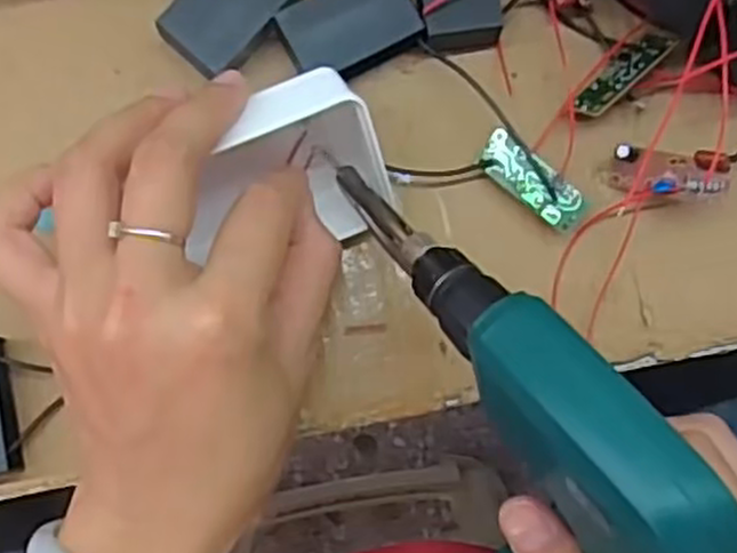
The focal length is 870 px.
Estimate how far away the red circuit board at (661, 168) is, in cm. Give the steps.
Endpoints: (608, 168), (728, 180)
Actual size ≈ 4.4 cm
Size in the image = √((728 − 608)² + (180 − 168)²) = 121 px
Distance = focal length × actual size ÷ size in the image = 870 × 4.4 ÷ 121 = 31.6 cm
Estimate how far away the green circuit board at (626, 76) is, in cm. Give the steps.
Endpoints: (577, 117), (663, 35)
Actual size ≈ 4.4 cm
Size in the image = √((663 − 577)² + (117 − 35)²) = 119 px
Distance = focal length × actual size ÷ size in the image = 870 × 4.4 ÷ 119 = 32.2 cm
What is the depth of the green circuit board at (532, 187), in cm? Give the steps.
Endpoints: (485, 144), (581, 221)
Actual size ≈ 4.6 cm
Size in the image = √((581 − 485)² + (221 − 144)²) = 123 px
Distance = focal length × actual size ÷ size in the image = 870 × 4.6 ÷ 123 = 32.5 cm
